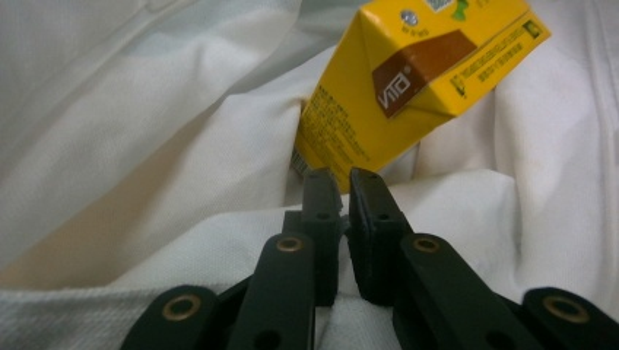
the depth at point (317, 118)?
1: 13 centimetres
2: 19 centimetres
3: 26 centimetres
1
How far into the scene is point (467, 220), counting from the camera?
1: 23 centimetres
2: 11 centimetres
2
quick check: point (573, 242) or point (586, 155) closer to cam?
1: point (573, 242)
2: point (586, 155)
1
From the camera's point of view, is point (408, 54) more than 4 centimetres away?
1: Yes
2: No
1
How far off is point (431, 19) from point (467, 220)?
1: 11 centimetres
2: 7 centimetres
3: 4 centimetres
2
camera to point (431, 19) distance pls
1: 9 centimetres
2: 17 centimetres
1
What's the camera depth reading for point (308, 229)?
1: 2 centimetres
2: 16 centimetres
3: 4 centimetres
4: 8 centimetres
4
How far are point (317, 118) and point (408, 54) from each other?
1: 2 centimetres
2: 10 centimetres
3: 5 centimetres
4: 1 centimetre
3
